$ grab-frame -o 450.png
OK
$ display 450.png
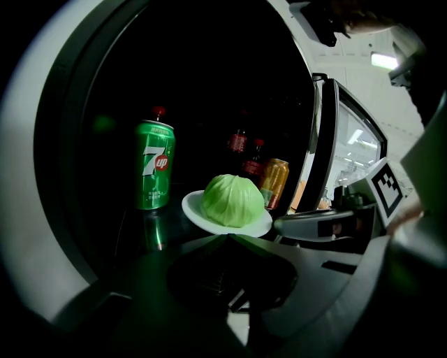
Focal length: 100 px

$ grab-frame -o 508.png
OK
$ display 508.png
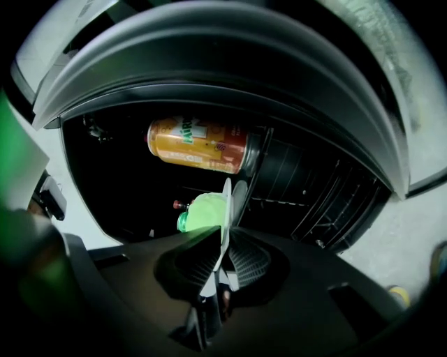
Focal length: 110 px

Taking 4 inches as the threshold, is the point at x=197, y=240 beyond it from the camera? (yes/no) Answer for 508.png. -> No
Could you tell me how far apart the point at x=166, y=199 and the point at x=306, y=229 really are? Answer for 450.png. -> About 7.2 inches
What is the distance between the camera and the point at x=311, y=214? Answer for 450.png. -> About 4.3 inches
